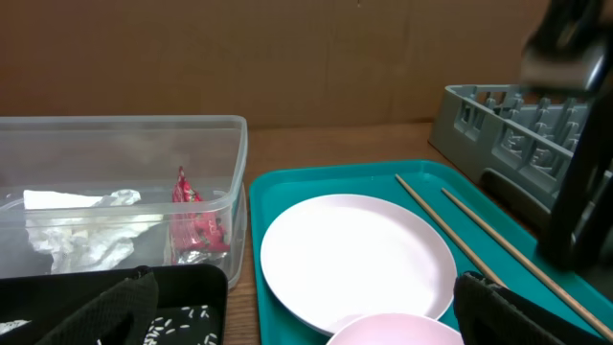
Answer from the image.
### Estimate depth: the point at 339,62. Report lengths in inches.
22.3 inches.

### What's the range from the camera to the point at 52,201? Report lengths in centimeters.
29.0 centimeters.

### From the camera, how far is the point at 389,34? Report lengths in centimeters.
55.7 centimeters.

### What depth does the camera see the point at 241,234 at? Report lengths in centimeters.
33.2 centimeters.

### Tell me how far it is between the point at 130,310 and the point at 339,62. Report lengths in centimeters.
55.0 centimeters.

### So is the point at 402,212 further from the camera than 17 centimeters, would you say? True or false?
True.

